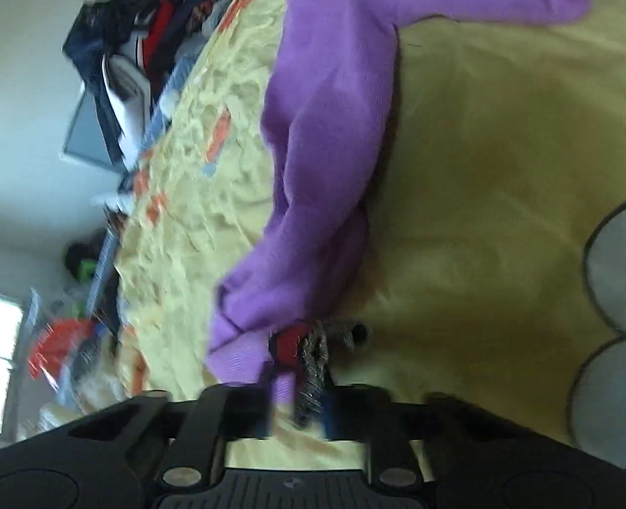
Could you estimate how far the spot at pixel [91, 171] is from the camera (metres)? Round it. ~2.32 m.
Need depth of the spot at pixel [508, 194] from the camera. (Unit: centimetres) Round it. ~12 cm.
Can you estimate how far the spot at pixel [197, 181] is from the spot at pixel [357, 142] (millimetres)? ~282 mm.
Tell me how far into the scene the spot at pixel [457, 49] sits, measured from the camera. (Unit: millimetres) ~151 mm.
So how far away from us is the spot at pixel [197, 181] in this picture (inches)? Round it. ~16 in.
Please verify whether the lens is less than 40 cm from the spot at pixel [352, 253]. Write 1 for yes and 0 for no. 1
